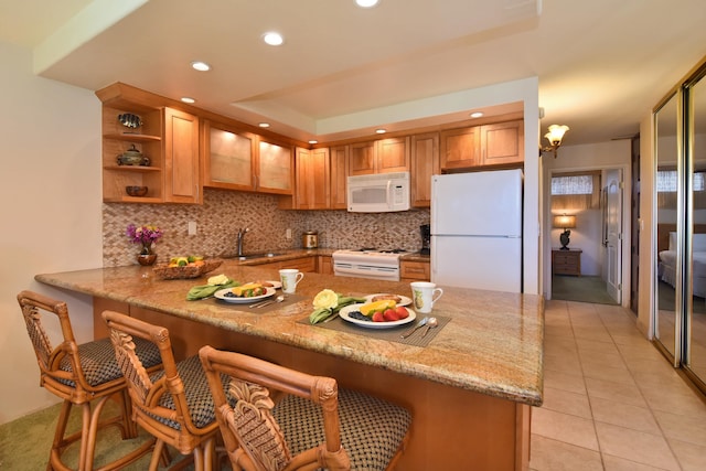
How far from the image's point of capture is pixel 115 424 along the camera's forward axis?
182 cm

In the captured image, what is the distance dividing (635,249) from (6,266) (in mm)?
6203

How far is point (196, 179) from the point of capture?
9.36 feet

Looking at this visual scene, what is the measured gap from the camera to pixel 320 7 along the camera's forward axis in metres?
1.50

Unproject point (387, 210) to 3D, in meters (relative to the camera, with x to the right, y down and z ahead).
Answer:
(0.37, -0.27, 3.56)

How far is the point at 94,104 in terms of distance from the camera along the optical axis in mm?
2457

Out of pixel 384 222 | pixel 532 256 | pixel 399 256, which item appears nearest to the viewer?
pixel 532 256

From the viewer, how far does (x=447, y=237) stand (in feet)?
9.70

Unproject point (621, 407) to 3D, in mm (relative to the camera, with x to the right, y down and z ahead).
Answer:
(1748, 1120, 2189)

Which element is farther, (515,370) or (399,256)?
(399,256)

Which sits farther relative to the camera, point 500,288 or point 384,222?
point 384,222

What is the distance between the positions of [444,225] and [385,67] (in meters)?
1.37

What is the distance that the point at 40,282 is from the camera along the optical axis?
7.29ft

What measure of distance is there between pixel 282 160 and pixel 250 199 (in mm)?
566

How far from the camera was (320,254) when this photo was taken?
3865mm

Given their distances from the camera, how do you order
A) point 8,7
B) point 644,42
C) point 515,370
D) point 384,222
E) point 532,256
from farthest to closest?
point 384,222 → point 532,256 → point 644,42 → point 8,7 → point 515,370

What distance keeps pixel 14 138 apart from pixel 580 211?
8.78 m

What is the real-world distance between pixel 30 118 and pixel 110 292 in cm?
143

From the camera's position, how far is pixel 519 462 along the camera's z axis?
0.99m

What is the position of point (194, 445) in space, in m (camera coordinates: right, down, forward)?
(-0.52, 0.69, 1.11)

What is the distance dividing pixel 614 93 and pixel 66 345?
408 centimetres

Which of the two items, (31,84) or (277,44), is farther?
(31,84)

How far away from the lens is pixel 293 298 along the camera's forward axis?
1.52 m
